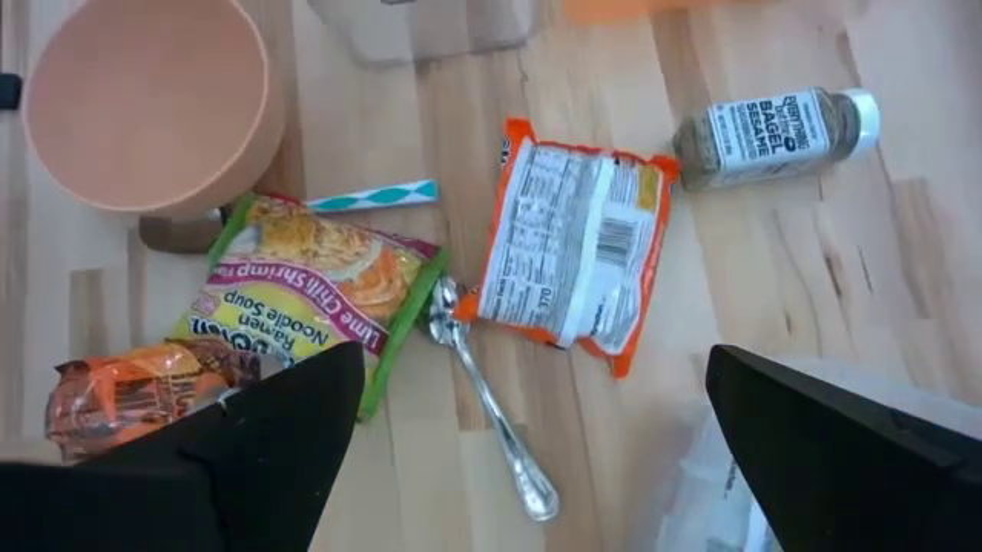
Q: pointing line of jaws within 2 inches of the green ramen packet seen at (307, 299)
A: No.
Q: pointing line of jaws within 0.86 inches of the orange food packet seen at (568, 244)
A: No.
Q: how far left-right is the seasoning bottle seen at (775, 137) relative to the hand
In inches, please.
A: Right: 6 inches.
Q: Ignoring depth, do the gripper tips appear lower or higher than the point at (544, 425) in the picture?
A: Higher.
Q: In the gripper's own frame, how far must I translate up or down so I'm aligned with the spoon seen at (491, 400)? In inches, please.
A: Down: 5 inches.
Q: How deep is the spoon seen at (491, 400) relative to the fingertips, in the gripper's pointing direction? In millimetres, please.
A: 177 millimetres.
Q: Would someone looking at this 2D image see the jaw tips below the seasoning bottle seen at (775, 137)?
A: Yes.
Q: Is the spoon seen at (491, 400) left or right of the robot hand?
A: Left.
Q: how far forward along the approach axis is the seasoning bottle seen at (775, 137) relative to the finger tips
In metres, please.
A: 0.21 metres.
